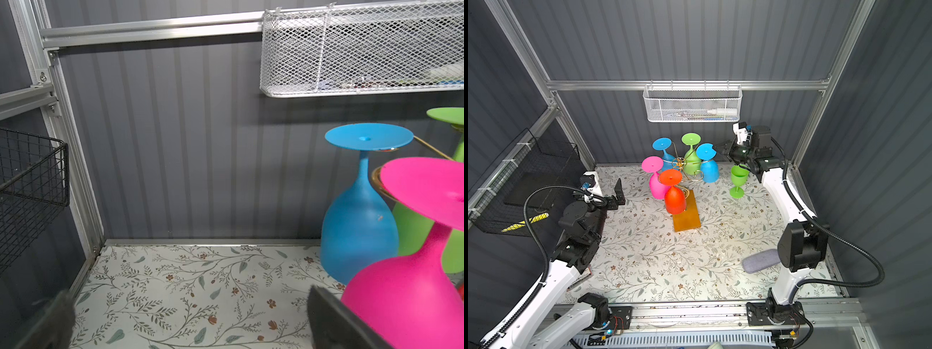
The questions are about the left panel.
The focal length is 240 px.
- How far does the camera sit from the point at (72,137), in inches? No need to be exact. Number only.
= 19
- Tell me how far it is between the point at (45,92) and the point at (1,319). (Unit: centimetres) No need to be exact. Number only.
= 38
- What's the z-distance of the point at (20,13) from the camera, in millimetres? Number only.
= 360
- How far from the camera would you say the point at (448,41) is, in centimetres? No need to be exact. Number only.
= 41
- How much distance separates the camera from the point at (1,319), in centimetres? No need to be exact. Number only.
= 34
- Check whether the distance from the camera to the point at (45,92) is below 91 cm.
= Yep.
